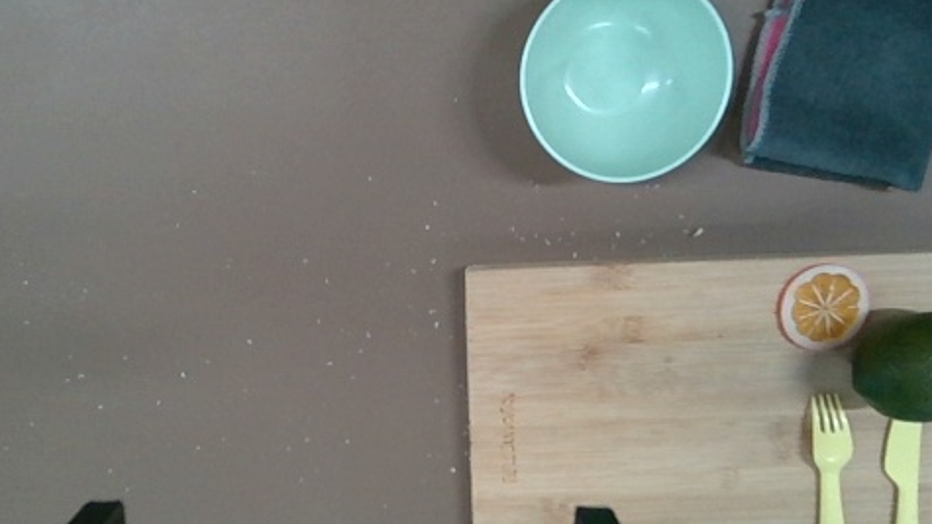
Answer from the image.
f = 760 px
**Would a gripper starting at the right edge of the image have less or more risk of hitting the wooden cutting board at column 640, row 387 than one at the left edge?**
More

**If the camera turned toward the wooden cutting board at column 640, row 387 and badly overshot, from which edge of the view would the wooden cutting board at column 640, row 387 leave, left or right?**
Left

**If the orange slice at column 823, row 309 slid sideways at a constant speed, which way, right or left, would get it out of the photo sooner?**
Right

